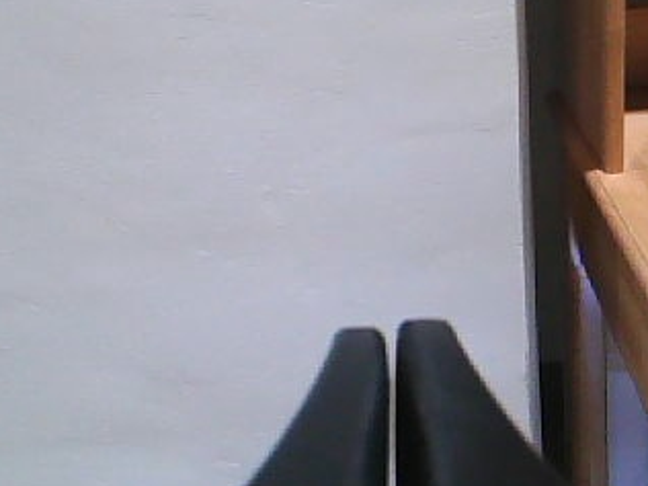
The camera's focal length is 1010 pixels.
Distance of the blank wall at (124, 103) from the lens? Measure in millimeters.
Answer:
782
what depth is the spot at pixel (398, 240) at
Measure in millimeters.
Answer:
820
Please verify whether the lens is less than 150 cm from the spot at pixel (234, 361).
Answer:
yes
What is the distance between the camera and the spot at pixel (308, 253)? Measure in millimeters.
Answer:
829
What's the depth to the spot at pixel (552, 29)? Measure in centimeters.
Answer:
94
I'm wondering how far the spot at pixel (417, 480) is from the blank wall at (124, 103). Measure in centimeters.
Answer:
72
